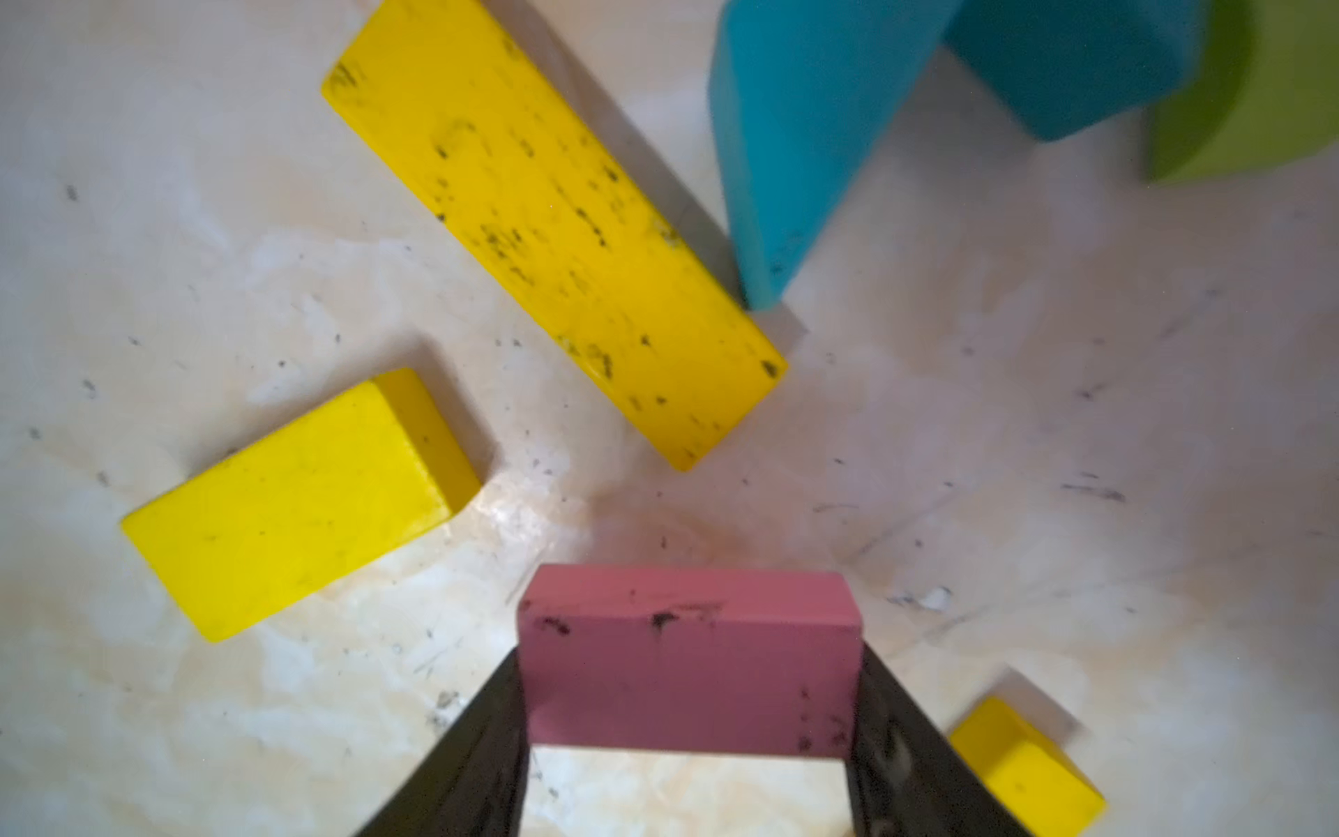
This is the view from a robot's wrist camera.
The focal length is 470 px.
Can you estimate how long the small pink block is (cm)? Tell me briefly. around 6.0 centimeters
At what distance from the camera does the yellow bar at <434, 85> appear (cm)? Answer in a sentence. It's about 8.1 centimeters away.
